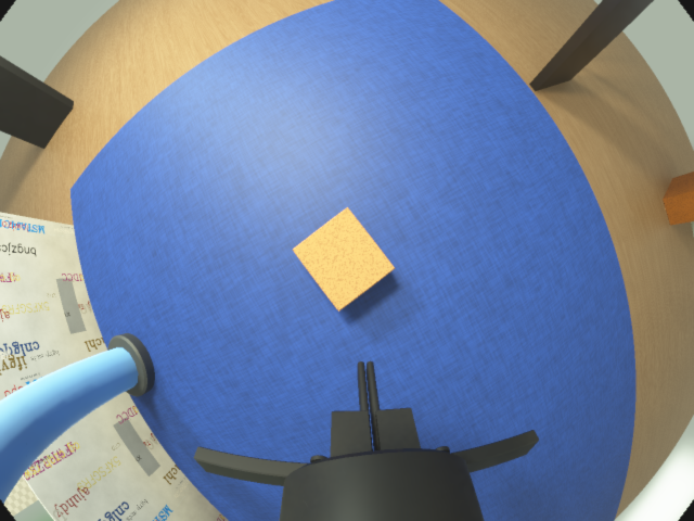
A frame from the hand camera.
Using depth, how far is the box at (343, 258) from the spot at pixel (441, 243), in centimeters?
10.7 centimeters
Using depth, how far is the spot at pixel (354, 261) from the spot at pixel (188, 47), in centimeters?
183.6 centimeters
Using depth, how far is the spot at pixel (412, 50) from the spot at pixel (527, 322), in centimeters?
38.0 centimeters
